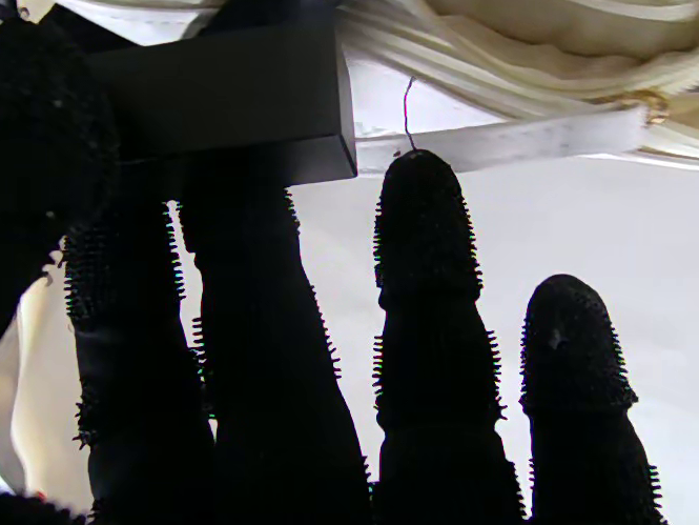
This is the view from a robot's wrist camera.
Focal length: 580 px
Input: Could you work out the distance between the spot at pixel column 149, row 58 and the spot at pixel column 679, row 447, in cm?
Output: Roughly 48.4 centimeters.
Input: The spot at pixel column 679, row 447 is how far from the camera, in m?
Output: The depth is 0.450 meters.
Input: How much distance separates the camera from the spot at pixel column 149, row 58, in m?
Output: Somewhere near 0.106 meters.
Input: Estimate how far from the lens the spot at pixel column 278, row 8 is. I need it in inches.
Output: The camera is 5.8 inches from the spot at pixel column 278, row 8.
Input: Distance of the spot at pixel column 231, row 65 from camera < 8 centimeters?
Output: Nope
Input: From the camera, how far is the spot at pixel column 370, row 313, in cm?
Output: The depth is 58.1 centimeters.
